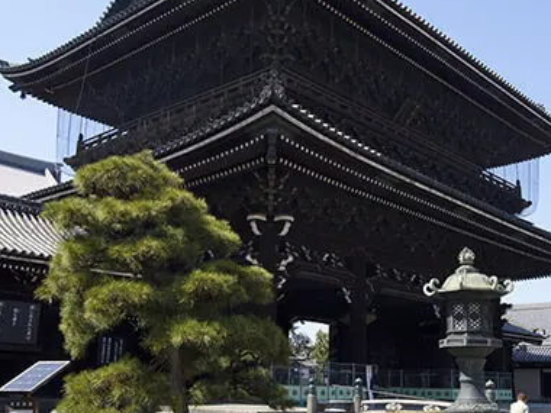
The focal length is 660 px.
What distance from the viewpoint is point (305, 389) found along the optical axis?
18.1 metres

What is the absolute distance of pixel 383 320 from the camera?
1151 inches

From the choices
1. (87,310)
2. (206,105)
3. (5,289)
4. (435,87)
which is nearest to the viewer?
(87,310)

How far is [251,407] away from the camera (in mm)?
16006

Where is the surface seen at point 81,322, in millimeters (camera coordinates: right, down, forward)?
(-3096, 1858, 10940)

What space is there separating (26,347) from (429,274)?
1385 cm

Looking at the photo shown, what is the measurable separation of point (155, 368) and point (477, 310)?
601cm

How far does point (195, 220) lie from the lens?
11.9 meters

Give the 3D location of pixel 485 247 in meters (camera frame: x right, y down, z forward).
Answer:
(8.24, 1.59, 25.56)

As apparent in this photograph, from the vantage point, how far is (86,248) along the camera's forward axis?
36.5ft

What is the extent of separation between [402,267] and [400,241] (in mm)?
1190

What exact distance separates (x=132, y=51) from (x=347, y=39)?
289 inches

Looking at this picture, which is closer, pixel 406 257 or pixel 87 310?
pixel 87 310

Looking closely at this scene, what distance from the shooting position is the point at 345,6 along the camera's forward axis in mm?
19546

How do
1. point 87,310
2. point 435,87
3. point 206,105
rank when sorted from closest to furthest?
point 87,310
point 206,105
point 435,87

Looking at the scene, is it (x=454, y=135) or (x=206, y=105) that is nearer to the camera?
(x=206, y=105)

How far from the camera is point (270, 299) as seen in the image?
11.8 meters

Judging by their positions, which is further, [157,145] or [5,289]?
[157,145]

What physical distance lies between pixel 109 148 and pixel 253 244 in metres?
7.69

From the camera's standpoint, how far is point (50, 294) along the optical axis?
1160cm

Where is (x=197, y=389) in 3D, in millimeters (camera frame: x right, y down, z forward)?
(-1293, 3074, 11365)

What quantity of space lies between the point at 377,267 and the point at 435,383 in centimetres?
637

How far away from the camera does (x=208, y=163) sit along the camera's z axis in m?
17.2
